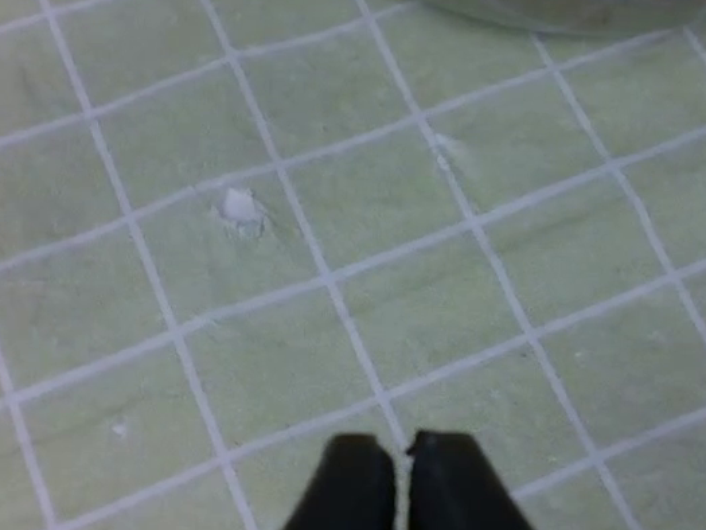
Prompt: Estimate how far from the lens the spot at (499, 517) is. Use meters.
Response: 0.097

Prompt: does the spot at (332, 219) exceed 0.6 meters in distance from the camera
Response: No.

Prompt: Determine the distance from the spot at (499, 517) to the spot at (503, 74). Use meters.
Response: 0.291

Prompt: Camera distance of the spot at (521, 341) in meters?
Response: 0.341

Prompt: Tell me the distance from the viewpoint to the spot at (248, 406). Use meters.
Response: 0.331

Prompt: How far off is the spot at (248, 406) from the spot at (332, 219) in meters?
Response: 0.061

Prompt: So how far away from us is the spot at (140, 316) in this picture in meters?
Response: 0.339

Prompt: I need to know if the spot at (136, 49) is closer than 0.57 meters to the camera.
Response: Yes.

